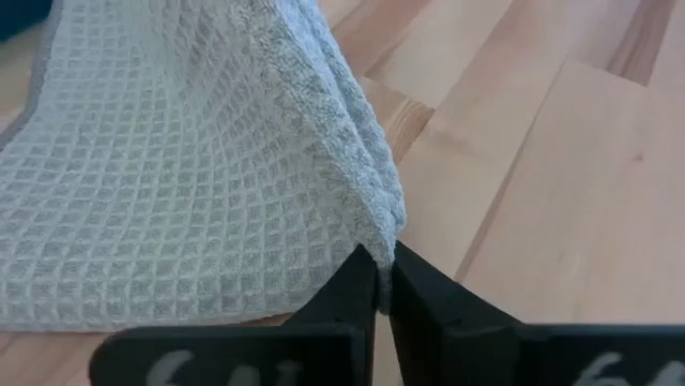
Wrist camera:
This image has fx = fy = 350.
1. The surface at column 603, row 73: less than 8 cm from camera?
nope
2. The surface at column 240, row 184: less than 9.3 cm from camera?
nope
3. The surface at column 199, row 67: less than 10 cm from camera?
nope
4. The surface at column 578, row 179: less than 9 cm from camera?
nope
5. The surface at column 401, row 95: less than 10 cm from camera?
nope
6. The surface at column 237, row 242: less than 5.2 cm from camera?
nope
